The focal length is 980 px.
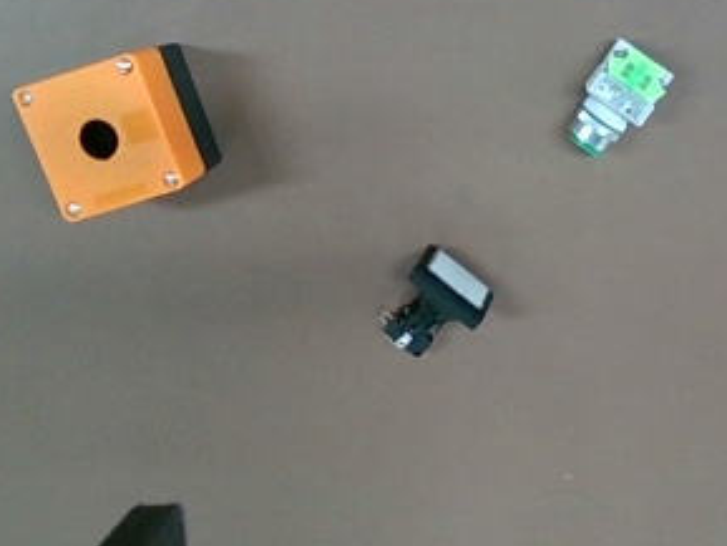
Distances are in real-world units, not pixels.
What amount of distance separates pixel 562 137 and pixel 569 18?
7.0 cm

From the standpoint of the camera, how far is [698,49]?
0.530 meters

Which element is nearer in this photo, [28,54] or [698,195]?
[698,195]

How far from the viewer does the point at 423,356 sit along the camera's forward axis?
625 millimetres

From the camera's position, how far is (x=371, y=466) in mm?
658

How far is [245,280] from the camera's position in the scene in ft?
2.064

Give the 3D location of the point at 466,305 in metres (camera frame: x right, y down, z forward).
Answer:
(0.061, 0.019, 0.574)

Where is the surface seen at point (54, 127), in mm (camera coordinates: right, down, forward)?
(-161, -79, 547)

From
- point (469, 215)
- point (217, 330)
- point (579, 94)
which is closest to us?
point (579, 94)

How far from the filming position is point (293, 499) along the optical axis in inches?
26.60

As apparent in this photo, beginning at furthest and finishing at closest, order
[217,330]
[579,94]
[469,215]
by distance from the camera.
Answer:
[217,330] > [469,215] > [579,94]

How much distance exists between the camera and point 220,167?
0.607 meters

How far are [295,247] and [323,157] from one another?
6.0 cm

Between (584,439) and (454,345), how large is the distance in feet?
0.341

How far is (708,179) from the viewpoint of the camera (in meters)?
0.554

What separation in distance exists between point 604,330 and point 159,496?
0.313m

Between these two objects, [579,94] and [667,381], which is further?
[667,381]

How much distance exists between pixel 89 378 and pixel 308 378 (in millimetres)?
140

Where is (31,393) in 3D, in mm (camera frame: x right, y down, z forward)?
(-207, 74, 682)

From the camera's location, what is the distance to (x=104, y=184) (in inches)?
21.77

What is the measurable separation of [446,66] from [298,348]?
0.202m

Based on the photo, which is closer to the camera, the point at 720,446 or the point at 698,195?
the point at 698,195

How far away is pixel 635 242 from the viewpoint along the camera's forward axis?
57.5 centimetres
